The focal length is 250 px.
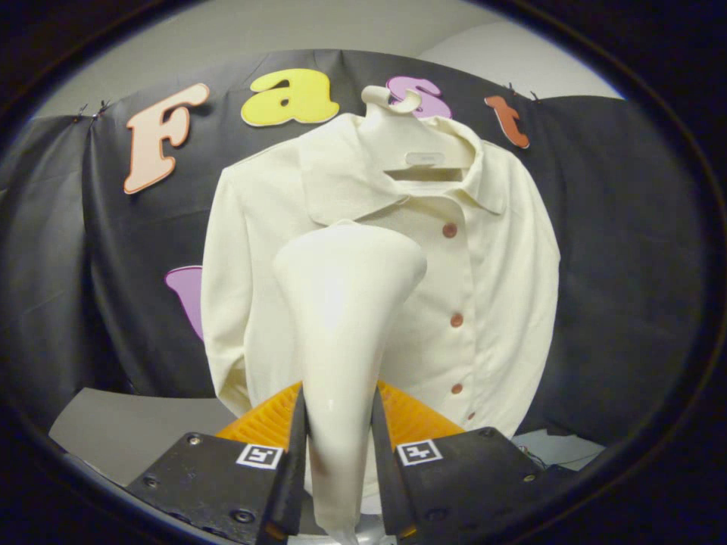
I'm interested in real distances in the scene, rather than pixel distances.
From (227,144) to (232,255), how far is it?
0.47m

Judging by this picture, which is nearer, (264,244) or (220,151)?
(264,244)

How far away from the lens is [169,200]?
437 mm

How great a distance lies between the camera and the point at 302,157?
210mm

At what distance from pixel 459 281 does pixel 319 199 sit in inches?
6.27

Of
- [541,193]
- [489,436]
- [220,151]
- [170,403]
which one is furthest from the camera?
[541,193]

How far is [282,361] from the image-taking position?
209 millimetres

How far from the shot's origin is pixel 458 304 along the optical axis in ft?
0.77

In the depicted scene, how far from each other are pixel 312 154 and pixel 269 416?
23.7cm

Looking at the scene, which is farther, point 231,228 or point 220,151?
point 220,151

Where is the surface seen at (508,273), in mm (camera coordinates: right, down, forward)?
(168, 0, 252)

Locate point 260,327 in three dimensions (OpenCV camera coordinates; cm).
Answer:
(-9.3, 5.7, 20.7)

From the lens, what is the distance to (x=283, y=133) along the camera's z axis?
490 millimetres

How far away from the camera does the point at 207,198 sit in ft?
1.55

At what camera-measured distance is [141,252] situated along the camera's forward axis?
0.43 metres

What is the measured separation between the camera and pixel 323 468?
0.296ft

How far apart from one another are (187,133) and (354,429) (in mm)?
719
